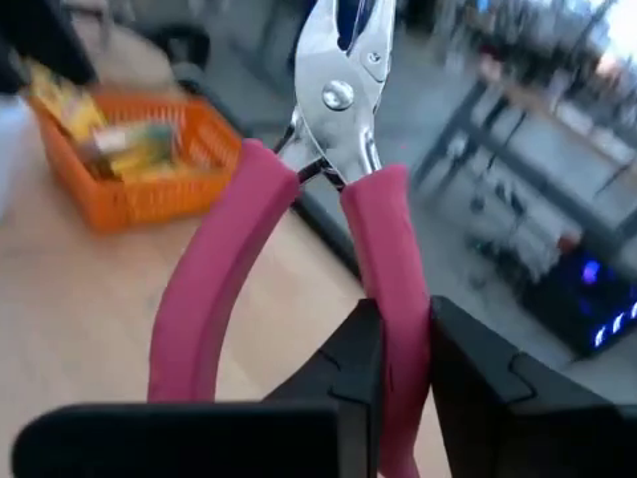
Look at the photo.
What is the true 3D distance from pixel <508, 233> to pixel <569, 450>? I need it in centimetres. Format: JSON
=> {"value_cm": 280}
What is the true 3D distance from pixel <632, 239> to pixel <267, 251>? I need it in centimetres. Format: JSON
=> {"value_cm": 264}
What is the true 3D distance from pixel <508, 311> to pixel <442, 113>? I need it in centimetres. Format: JSON
=> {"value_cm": 210}
So how far away from us is pixel <569, 450> in this picture? I need it in centimetres. Format: JSON
=> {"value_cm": 4}
Does pixel <28, 55> lie beyond 7 centimeters of the camera? Format: JSON
=> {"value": true}
From the camera, how far is pixel <508, 311>? I need it in centimetres. Format: JSON
=> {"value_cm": 218}
Depth comparison between pixel <442, 113> and pixel <632, 239>: which is farther? Format: JSON
=> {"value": "pixel <442, 113>"}
